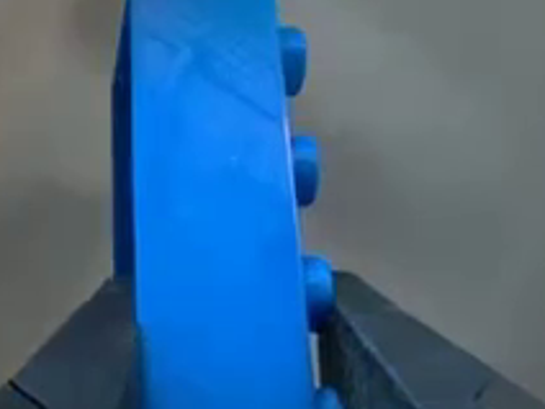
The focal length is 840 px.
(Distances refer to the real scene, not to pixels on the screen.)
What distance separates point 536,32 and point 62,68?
92 millimetres

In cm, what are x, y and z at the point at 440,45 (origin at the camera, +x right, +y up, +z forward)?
(3.2, 3.1, 16.7)

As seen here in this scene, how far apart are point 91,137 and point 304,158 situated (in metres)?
0.06

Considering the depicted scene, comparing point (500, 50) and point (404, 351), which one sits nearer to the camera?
point (404, 351)

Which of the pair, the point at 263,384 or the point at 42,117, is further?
the point at 42,117

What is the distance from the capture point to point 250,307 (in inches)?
3.70

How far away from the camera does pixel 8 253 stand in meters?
0.15

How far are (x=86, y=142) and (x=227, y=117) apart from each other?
2.30 inches

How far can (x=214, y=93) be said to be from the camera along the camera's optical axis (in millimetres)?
103

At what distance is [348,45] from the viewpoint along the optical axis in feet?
0.53

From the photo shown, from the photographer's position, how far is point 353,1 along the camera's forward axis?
0.16 metres

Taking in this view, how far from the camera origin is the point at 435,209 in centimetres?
16.7

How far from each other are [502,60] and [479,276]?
4.2 cm

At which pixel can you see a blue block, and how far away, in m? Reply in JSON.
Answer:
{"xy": [214, 297], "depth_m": 0.094}

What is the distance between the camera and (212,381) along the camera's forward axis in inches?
3.55

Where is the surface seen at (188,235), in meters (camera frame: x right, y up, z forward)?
(-0.010, -0.003, 0.096)

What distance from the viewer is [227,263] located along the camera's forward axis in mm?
95
